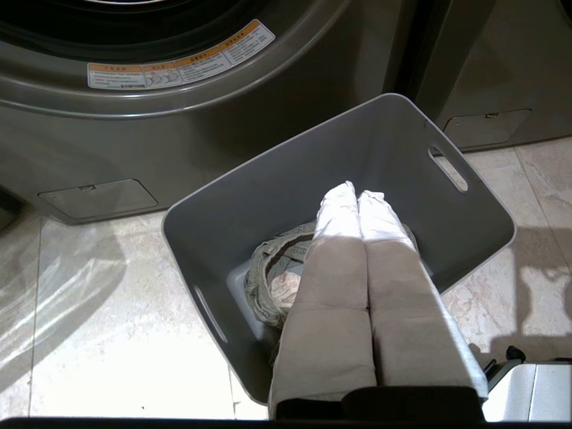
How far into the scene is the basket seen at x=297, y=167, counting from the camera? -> 553mm
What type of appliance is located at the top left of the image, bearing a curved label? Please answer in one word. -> Washer
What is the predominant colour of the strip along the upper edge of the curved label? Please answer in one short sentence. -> The strip is orange.
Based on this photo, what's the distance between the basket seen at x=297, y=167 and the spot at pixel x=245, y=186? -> 82mm
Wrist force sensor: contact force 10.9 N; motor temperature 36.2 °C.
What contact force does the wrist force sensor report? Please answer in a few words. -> 10.9 N
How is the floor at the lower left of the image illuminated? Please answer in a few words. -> Very brightly, with overexposed areas.
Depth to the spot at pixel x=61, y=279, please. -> 759mm
